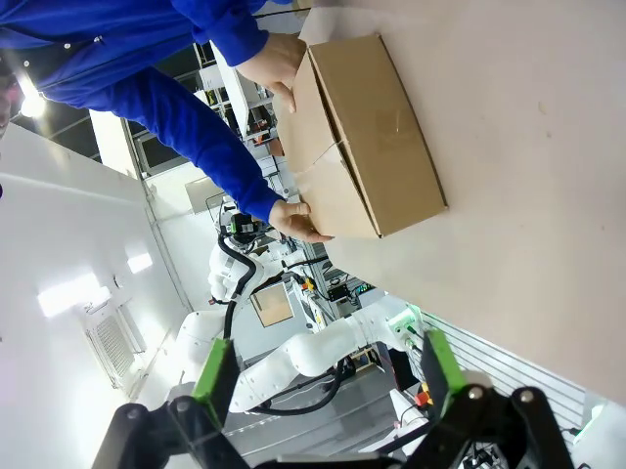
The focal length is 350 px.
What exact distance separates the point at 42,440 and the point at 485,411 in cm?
232.5

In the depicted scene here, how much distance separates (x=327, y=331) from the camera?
96.9 centimetres

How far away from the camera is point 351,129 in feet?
1.299

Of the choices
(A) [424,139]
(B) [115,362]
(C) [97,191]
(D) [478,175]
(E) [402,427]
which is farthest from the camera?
(C) [97,191]

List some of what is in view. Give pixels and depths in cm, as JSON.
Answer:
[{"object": "box", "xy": [378, 138], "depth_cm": 40.4}]

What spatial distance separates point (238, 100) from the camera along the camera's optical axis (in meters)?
1.799

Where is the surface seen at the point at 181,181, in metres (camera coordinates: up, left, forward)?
(0.980, 2.132, 5.338)

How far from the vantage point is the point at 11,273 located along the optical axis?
1.668 meters

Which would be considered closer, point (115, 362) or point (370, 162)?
point (370, 162)

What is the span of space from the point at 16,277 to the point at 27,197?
73.2 cm

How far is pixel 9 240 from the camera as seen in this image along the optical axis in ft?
5.677

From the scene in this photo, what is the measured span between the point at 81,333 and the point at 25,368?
2.562 ft

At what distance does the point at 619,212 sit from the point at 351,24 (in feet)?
1.431

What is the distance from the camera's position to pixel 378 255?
742 mm

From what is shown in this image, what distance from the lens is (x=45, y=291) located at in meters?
2.002

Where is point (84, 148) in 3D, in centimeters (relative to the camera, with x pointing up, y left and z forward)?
(147.0, 357.8, 455.4)

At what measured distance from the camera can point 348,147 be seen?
0.396 m

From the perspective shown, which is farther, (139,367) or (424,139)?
(139,367)
